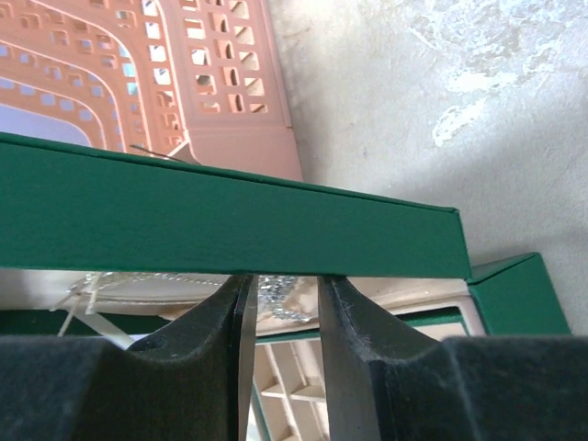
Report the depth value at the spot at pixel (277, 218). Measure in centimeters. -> 11
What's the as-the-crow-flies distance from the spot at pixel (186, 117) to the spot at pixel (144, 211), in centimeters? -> 19
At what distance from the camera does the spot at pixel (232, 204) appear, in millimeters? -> 107
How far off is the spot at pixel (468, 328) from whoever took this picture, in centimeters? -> 15
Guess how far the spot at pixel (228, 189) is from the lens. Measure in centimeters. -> 11
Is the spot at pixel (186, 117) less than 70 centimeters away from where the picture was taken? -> yes
